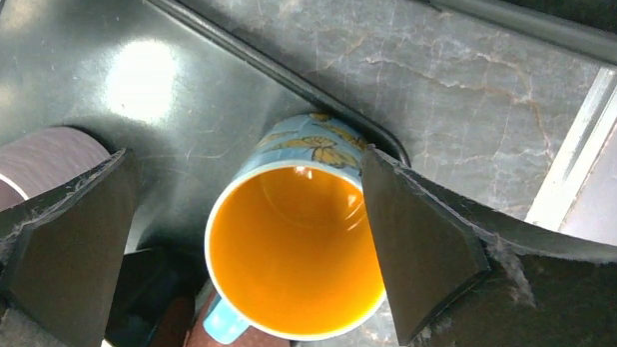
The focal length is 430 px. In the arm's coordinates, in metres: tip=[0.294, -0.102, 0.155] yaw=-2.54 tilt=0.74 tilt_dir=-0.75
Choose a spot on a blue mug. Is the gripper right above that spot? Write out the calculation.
Blue mug: pixel (295, 247)
Going straight down, the gripper lands at: (293, 99)
Offset right in the image ≈ 0.007 m
Offset up in the image ≈ -0.087 m
Image right, in the arm's axes = (cos(yaw), sin(yaw)) = (cos(-2.54), sin(-2.54)) = (-0.824, -0.566)
Image up, in the arm's axes = (-sin(yaw), cos(yaw)) = (0.566, -0.824)
Move = offset right × image right + offset up × image up = 0.007 × (-0.824, -0.566) + (-0.087) × (0.566, -0.824) = (-0.055, 0.068) m
Goal = tip + move = (0.294, -0.102) + (-0.055, 0.068) = (0.239, -0.034) m
Distance to move = √((-0.055)² + 0.068²) = 0.087 m
Lined up (within 0.02 m)? 0.087 ≥ 0.02, so no
